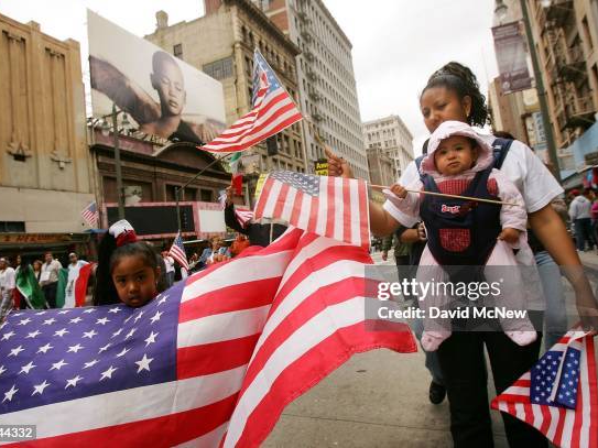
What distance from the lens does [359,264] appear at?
6.39 feet

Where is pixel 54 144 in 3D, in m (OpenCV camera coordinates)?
(-13.60, -4.41, 22.90)

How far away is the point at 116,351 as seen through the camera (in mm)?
2054

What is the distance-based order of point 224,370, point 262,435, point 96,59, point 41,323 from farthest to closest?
1. point 96,59
2. point 41,323
3. point 224,370
4. point 262,435

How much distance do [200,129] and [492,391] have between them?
115ft

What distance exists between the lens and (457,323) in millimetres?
1851

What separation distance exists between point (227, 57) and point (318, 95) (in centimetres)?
2463

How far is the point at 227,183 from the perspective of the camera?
3865 centimetres

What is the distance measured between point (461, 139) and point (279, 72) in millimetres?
53394

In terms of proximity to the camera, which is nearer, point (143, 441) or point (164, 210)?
point (143, 441)

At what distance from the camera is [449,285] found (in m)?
1.84

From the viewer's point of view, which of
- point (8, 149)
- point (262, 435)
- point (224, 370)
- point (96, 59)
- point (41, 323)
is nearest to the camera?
point (262, 435)

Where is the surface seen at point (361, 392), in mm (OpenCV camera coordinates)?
(551, 1477, 3575)

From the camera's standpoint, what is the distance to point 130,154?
90.9ft

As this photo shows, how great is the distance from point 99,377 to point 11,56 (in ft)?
85.0

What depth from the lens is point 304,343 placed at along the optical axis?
177 centimetres

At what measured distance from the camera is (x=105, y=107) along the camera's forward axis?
86.6ft

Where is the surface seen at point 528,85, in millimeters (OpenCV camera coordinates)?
(6612, -4003, 11708)

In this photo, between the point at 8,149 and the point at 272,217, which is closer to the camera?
the point at 272,217

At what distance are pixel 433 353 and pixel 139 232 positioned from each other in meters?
26.2

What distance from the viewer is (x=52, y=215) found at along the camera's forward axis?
21820mm

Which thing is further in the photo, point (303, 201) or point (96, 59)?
point (96, 59)

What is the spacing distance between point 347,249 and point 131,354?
46.3 inches
